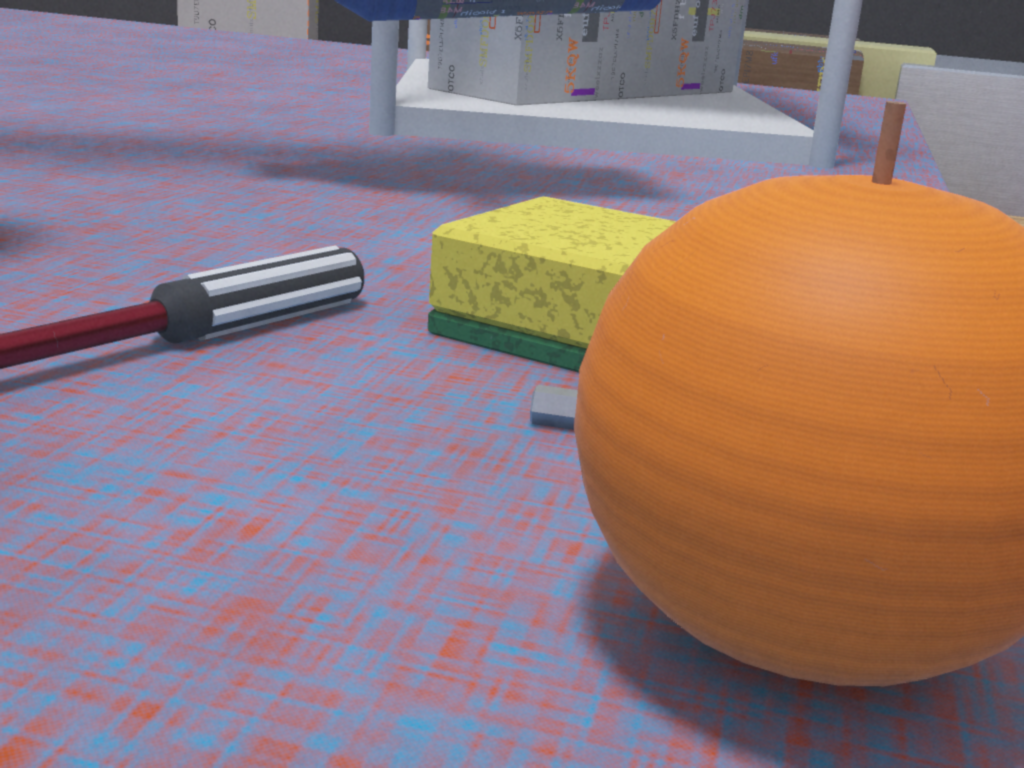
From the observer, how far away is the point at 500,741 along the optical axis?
5.66 inches

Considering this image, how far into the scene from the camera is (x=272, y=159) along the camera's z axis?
49.7cm

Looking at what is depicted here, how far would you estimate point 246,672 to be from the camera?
15.3cm

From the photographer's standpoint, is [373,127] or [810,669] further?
[373,127]

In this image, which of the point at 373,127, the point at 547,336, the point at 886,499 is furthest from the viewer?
the point at 373,127

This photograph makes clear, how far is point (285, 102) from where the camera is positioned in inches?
26.21

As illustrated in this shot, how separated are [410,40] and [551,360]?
23.56 inches

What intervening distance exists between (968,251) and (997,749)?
2.55 inches

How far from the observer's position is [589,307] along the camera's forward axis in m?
0.265

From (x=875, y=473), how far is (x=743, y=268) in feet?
0.093

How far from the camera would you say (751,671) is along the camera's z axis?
0.162 metres

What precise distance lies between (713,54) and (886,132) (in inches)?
24.44

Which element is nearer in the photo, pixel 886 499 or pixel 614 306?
pixel 886 499

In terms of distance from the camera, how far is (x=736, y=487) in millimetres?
132

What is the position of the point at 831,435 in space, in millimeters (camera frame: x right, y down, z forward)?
(35, 6, 127)

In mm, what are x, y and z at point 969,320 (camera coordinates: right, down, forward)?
(51, -7, 129)

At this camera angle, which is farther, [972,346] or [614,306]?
[614,306]

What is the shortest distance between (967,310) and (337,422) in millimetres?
136

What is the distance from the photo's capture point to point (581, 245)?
274 mm

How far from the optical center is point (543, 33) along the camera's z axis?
2.016 ft

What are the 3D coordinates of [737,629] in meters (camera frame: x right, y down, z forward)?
(0.028, 0.030, 0.143)

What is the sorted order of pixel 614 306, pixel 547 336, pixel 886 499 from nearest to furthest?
1. pixel 886 499
2. pixel 614 306
3. pixel 547 336

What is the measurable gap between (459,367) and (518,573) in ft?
0.309
